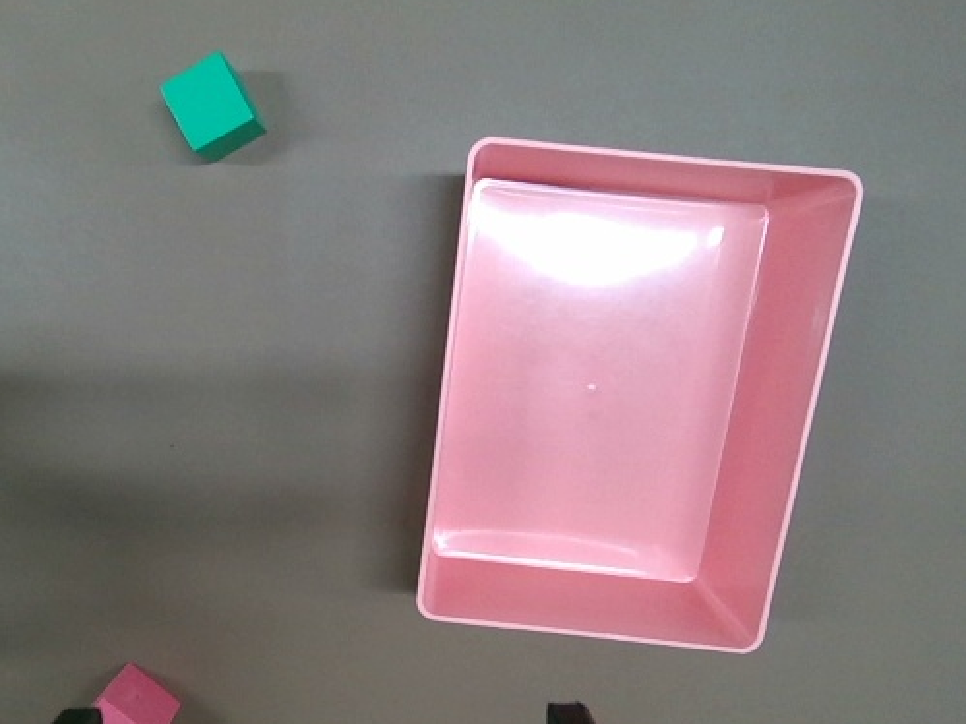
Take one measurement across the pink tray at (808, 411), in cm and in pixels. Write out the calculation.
True span ≈ 32.9 cm
Edges: (612, 636), (666, 156)
Apparent span = √((666 − 612)² + (636 − 156)²) = 483 px
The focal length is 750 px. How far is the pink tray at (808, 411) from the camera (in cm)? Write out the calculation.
Distance = focal length × true span ÷ apparent span = 750 × 32.9 ÷ 483 = 51.1 cm
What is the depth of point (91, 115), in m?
0.560
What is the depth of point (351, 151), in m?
0.556
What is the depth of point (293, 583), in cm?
63.7
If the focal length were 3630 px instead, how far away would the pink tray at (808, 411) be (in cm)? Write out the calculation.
Distance = focal length × true span ÷ apparent span = 3630 × 32.9 ÷ 483 = 247.3 cm
